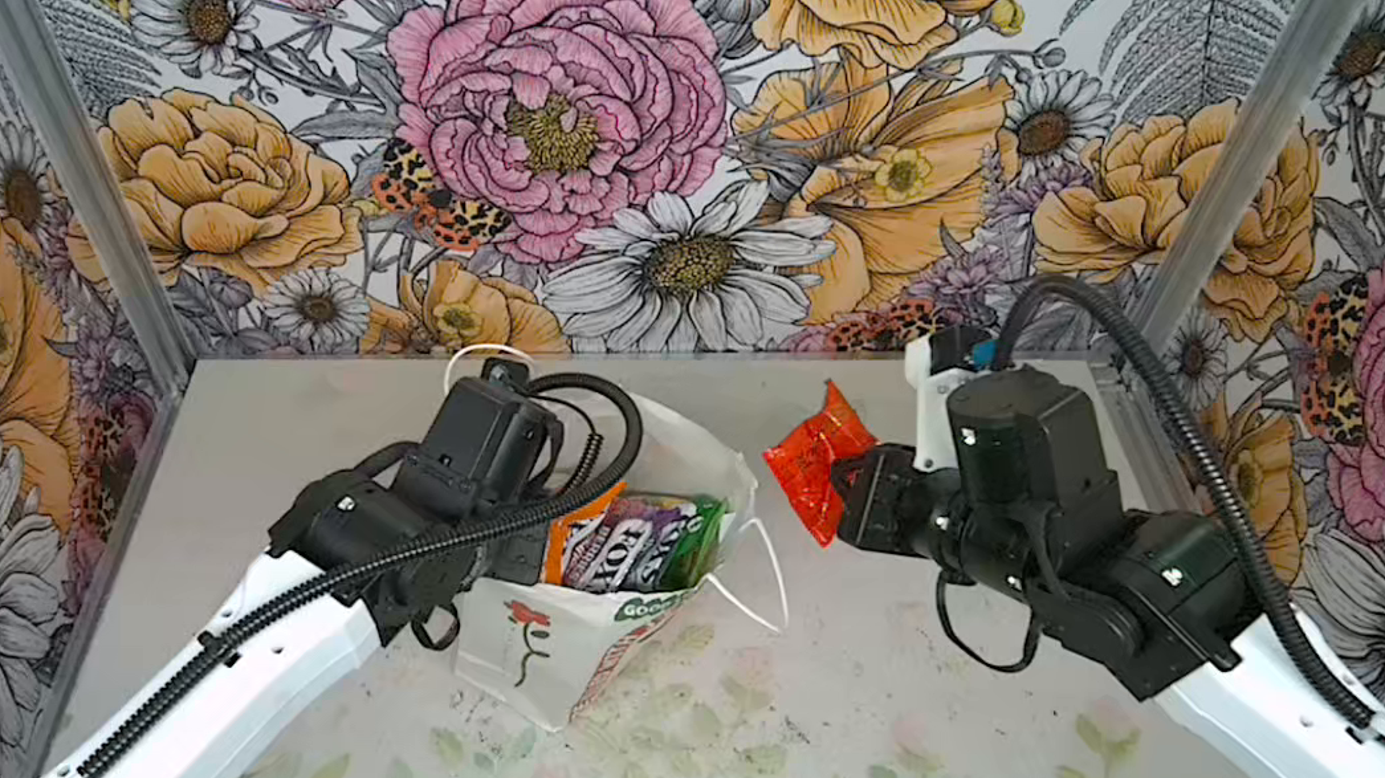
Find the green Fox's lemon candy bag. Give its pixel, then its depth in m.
(693, 550), 0.834 m
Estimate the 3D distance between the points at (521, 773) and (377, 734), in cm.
14.0
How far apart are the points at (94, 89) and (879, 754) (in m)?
0.981
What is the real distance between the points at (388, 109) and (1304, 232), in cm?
91.1
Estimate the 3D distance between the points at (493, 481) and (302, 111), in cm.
60.6
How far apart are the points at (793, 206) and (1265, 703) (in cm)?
76.5
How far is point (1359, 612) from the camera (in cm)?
92.0
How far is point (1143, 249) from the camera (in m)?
1.164
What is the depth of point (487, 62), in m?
0.971
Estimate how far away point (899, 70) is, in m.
0.990
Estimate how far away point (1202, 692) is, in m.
0.460
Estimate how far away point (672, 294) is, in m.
1.195
